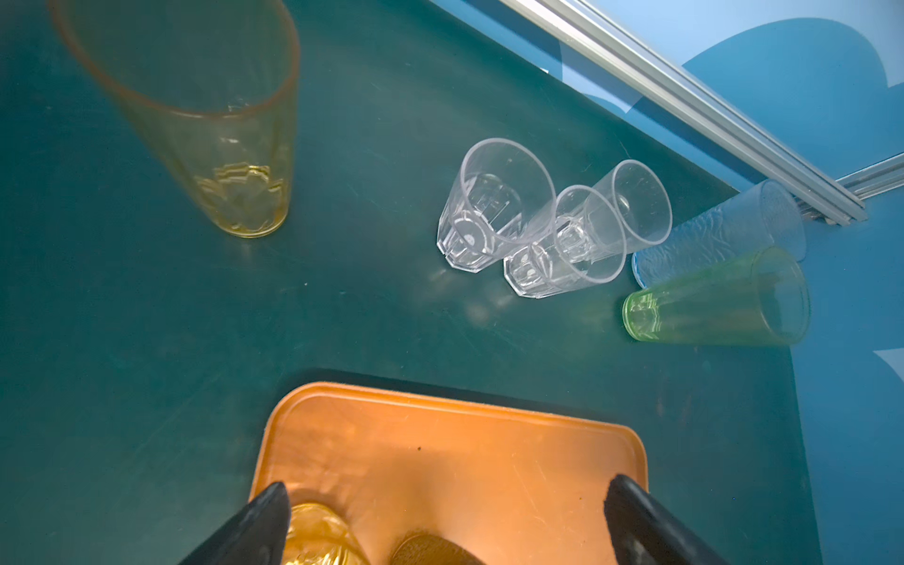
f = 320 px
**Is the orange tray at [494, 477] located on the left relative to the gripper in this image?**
no

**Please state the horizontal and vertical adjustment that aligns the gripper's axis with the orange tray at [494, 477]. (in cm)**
right: 4.6 cm and down: 16.3 cm

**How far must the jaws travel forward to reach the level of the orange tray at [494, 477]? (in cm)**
approximately 12.9 cm

